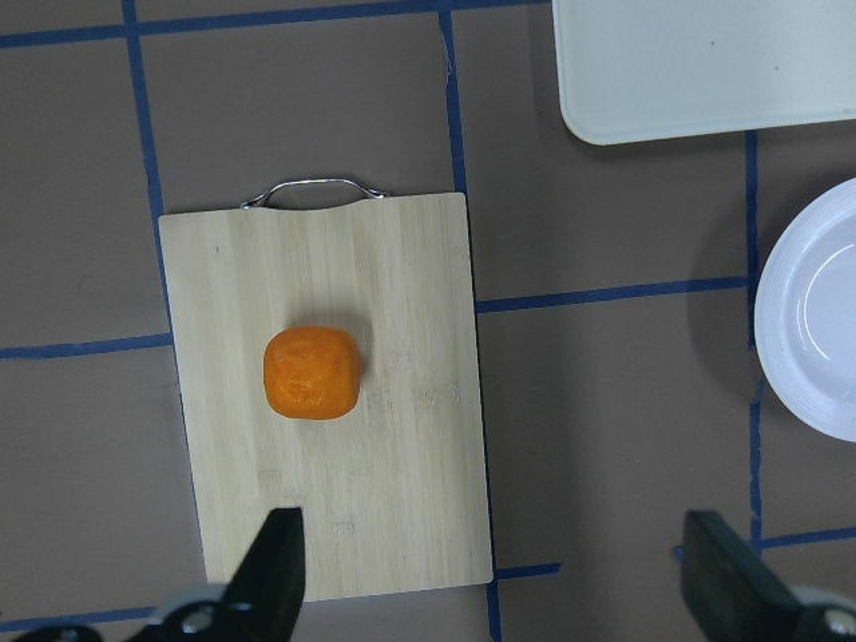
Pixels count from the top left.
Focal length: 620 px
Out of the bamboo cutting board near (384, 478) and the orange near (310, 360), which is the smaller object in actual size?
(A) the orange (B) the bamboo cutting board
(A)
I need the round plate near (807, 288) at the orange near (310, 360). Do I move it left or right in the picture?
(A) right (B) left
(B)
Which way along the image's horizontal axis does the bamboo cutting board near (384, 478) need to go to meet the round plate near (807, 288)? Pick left or right.
(A) right (B) left
(A)
Which direction in the image, down or up, should the orange near (310, 360) be moved toward the bamboo cutting board near (384, 478)?
(A) down (B) up
(A)
Toward the bamboo cutting board near (384, 478), does the round plate near (807, 288) need to move up or down in the image?
(A) up (B) down
(B)
